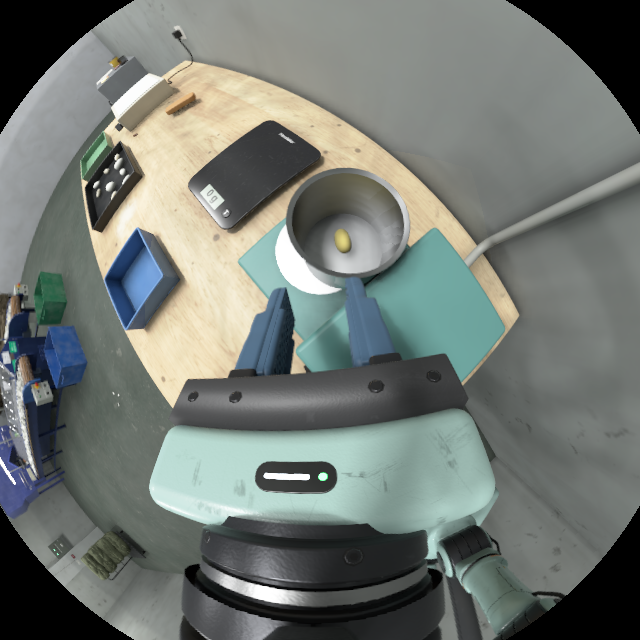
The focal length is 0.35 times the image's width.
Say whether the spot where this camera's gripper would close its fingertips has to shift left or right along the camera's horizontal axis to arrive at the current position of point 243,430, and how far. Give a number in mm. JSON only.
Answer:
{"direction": "left", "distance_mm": 21}

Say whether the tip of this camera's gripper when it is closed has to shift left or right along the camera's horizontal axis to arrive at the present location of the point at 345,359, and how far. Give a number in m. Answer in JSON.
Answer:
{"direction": "right", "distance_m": 0.025}

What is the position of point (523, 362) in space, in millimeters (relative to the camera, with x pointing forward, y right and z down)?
(385, 508, 106)

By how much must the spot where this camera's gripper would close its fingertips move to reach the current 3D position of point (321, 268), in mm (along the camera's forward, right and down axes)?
(33, 2, -30)

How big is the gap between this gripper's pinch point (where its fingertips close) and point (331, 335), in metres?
0.062

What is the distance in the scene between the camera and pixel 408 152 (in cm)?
28.9

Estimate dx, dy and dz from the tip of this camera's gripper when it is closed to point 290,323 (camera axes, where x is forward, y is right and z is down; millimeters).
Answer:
(-10, -18, 16)

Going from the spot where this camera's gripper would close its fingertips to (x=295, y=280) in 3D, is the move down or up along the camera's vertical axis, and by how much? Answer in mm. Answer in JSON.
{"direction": "up", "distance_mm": 38}

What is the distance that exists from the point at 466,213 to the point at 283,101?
0.462m

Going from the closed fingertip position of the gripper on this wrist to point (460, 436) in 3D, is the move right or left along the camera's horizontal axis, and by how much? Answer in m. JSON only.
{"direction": "right", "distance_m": 0.034}

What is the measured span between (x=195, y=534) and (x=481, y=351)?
3064 mm

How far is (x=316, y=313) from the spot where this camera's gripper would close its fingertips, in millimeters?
140

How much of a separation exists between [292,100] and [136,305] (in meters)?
0.567

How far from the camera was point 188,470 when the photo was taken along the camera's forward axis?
0.140 ft

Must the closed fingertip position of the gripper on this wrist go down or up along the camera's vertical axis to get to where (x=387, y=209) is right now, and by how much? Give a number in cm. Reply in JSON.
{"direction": "up", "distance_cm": 10.5}

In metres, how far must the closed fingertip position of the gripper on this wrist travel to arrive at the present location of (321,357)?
0.074

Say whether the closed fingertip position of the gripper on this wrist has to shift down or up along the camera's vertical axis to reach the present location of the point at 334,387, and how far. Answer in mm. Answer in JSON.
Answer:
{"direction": "down", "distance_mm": 33}

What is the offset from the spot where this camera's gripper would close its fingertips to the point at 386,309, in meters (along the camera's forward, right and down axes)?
(0.051, 0.064, 0.004)

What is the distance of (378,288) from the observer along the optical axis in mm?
204

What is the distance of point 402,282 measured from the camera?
0.202 metres
